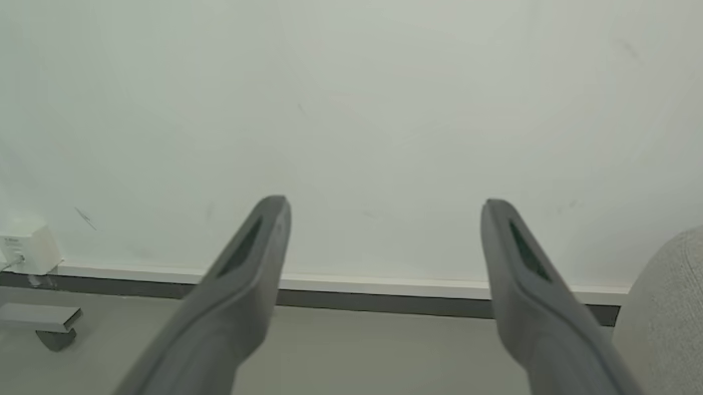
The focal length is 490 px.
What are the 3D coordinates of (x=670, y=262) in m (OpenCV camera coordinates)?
(0.266, 0.055, 0.388)

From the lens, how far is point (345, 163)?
72.8 centimetres

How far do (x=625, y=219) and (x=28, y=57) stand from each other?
94.0 cm

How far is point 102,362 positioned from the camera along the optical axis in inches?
34.01

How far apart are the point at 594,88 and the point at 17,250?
1.04 m

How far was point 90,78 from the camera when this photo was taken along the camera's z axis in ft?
2.58

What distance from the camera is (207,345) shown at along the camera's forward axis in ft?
0.25

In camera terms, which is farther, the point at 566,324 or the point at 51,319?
the point at 51,319

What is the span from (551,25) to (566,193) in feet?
0.75

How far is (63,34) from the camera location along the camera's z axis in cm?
76.0

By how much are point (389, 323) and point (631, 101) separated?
20.01 inches

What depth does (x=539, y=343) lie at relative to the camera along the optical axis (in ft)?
0.25

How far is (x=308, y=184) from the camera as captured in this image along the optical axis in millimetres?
766

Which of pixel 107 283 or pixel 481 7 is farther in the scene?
pixel 107 283

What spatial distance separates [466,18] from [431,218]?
0.971 feet

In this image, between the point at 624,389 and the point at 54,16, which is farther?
the point at 54,16

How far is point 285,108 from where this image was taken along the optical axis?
71.2cm

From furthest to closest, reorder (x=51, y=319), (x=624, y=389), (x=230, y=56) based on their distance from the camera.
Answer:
1. (x=51, y=319)
2. (x=230, y=56)
3. (x=624, y=389)

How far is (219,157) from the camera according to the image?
788 mm

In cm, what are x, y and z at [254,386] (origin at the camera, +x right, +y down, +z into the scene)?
(-14.7, 28.6, 76.3)

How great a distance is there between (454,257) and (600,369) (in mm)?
707

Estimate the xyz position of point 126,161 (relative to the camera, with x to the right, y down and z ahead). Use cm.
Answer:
(-37.8, -6.3, 84.7)

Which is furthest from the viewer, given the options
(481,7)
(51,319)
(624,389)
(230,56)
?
(51,319)
